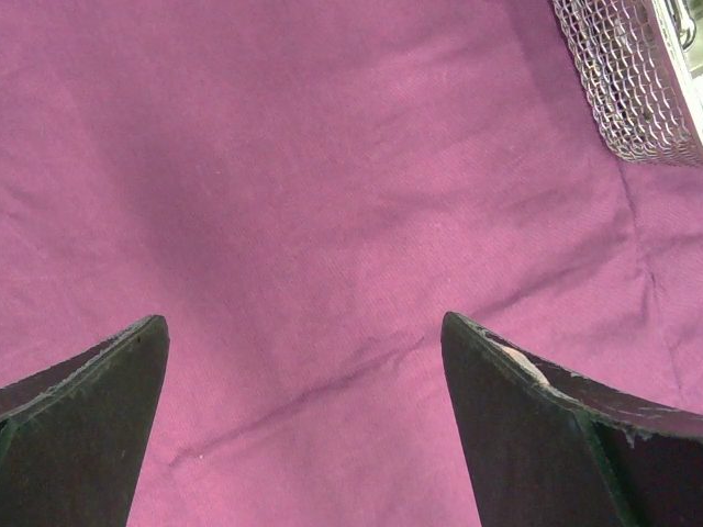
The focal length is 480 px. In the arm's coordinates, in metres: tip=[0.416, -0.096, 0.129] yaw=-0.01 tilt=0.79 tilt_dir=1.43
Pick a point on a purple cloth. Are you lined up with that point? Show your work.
Purple cloth: pixel (296, 175)
Spot straight below the gripper: (277, 279)
Offset right in the image ≈ 0.010 m
Offset up in the image ≈ 0.056 m
Image right, in the arm's axes = (cos(yaw), sin(yaw)) = (cos(-0.01), sin(-0.01)) = (1.000, -0.010)
Image up, in the arm's axes = (-sin(yaw), cos(yaw)) = (0.010, 1.000)
Move = offset right × image right + offset up × image up = 0.010 × (1.000, -0.010) + 0.056 × (0.010, 1.000) = (0.011, 0.056) m
New position = tip + move = (0.416, -0.096) + (0.011, 0.056) = (0.427, -0.040) m
Length of the move = √(0.011² + 0.056²) = 0.057 m
Lined up (within 0.02 m)? 0.057 ≥ 0.02, so no
